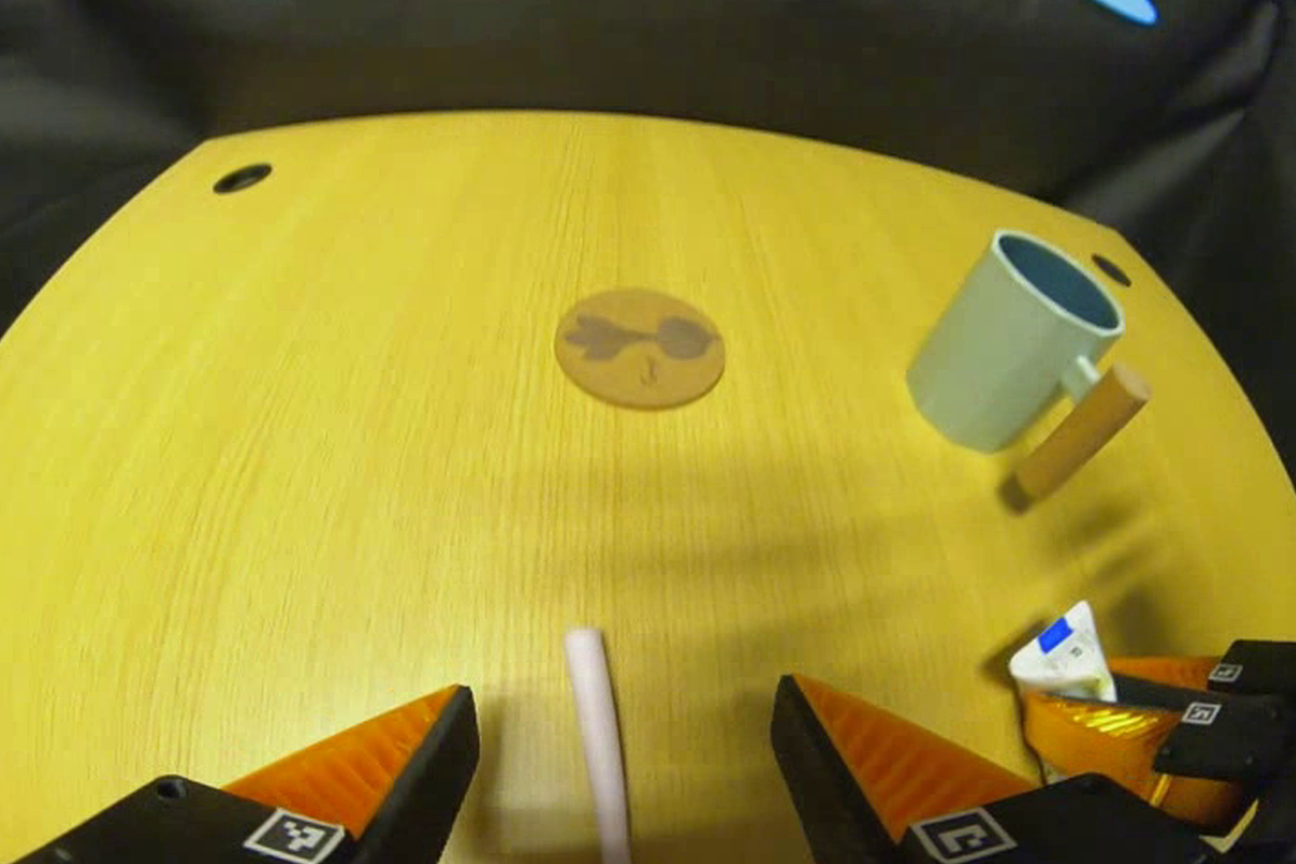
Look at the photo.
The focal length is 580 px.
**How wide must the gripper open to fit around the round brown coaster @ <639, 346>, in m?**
Looks like 0.082 m.

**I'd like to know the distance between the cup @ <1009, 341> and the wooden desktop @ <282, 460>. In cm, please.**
My estimate is 32.0 cm.

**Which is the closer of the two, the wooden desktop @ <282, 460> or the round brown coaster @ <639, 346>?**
The wooden desktop, by the look of it.

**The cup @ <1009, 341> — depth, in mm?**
The cup @ <1009, 341> sits about 206 mm away.

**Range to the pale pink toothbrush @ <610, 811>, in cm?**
The pale pink toothbrush @ <610, 811> sits about 14.9 cm away.

